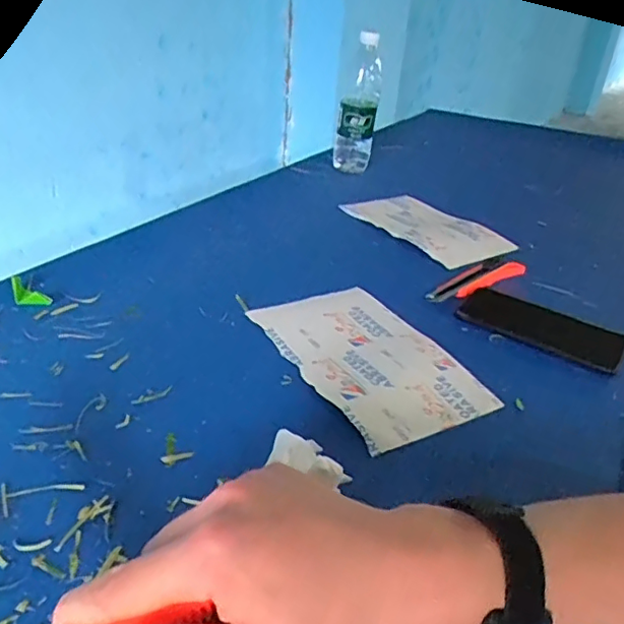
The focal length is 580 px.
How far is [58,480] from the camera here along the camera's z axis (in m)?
0.396

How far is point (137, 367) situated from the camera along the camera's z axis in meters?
0.513

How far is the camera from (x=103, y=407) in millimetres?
469

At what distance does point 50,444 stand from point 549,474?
1.268 feet

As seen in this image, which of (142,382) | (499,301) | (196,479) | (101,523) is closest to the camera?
(101,523)

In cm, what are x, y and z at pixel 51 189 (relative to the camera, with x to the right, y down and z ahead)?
(-72.6, -34.1, 160.9)

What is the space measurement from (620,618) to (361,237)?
1.963 feet

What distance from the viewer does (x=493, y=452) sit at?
18.44 inches

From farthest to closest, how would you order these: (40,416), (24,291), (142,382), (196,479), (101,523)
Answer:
1. (24,291)
2. (142,382)
3. (40,416)
4. (196,479)
5. (101,523)

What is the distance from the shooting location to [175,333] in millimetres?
568

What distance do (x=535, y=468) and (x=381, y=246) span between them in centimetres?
40.6

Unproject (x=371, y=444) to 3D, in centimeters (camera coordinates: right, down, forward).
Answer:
(4.6, 10.2, 44.6)

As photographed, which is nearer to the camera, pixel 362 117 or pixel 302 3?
pixel 362 117

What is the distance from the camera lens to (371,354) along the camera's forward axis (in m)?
0.547

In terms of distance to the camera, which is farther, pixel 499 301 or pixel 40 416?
pixel 499 301

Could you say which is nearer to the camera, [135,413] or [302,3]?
[135,413]

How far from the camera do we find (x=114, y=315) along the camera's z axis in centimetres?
58.3

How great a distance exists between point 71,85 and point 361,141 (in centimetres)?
134.4

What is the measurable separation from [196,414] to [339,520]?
233 mm

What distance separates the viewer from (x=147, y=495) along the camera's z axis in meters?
0.390

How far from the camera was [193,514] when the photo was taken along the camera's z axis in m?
0.251

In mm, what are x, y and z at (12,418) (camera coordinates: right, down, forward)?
(-231, 82, 447)

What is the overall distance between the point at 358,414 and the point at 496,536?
203 millimetres
